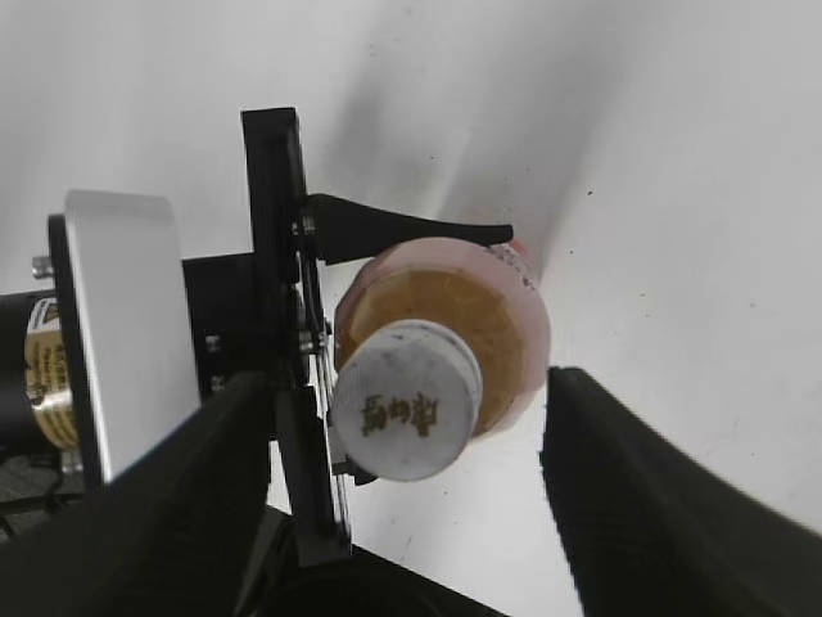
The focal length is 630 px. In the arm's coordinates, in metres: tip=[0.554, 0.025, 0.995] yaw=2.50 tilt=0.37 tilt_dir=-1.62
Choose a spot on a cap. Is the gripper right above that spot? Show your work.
Cap: at (405, 397)
Spot straight below the gripper: (407, 417)
Gap right in the picture ≈ 0.003 m
Gap up in the picture ≈ 0.010 m
Picture right, in the arm's axes = (cos(yaw), sin(yaw)) = (cos(2.50), sin(2.50)) = (-0.801, 0.598)
Picture up, in the arm's axes = (-sin(yaw), cos(yaw)) = (-0.598, -0.801)
Move = gap right * picture right + gap up * picture up = 0.003 * (-0.801, 0.598) + 0.010 * (-0.598, -0.801) = (-0.008, -0.006) m
Target = tip + move = (0.554, 0.025) + (-0.008, -0.006) = (0.546, 0.019) m
Length of the move = sqrt((-0.008)^2 + (-0.006)^2) = 0.010 m
Lined up (within 0.02 m)? 0.010 < 0.02, so yes
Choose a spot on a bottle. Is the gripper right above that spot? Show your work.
Bottle: at (495, 316)
Spot straight below the gripper: (407, 417)
Gap right in the picture ≈ 0.015 m
Gap up in the picture ≈ 0.016 m
Picture right, in the arm's axes = (cos(yaw), sin(yaw)) = (cos(2.50), sin(2.50)) = (-0.801, 0.598)
Picture up, in the arm's axes = (-sin(yaw), cos(yaw)) = (-0.598, -0.801)
Move = gap right * picture right + gap up * picture up = 0.015 * (-0.801, 0.598) + 0.016 * (-0.598, -0.801) = (-0.022, -0.004) m
Target = tip + move = (0.554, 0.025) + (-0.022, -0.004) = (0.532, 0.021) m
Length of the move = sqrt((-0.022)^2 + (-0.004)^2) = 0.022 m
Lined up (within 0.02 m)? 0.022 >= 0.02, so no
